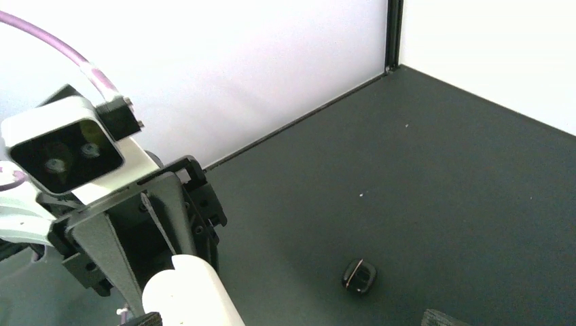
(1) What's the straight distance from the case located at x=186, y=294 over to the point at x=323, y=179?
Solution: ~48.8 cm
(2) Say the depth of the case located at x=186, y=294.
Solution: ~13.8 cm
(3) What's the as-the-crow-flies distance from the point at x=506, y=196 to the point at x=476, y=38?
Solution: ~37.7 cm
(4) what's the real distance the point at x=559, y=132 to the point at x=384, y=88
Solution: ~37.7 cm
(5) From this vantage point, how far off is the point at x=506, y=196?
Solution: ~50.2 cm
(6) Looking at this photo, would you say the point at x=323, y=179 is nearer to the camera than the point at x=304, y=301? (Y/N)
Solution: N
(7) Find the depth of the point at x=402, y=138.
Solution: ~64.7 cm
(8) Quick one: depth of the point at x=476, y=38?
Solution: ~65.7 cm
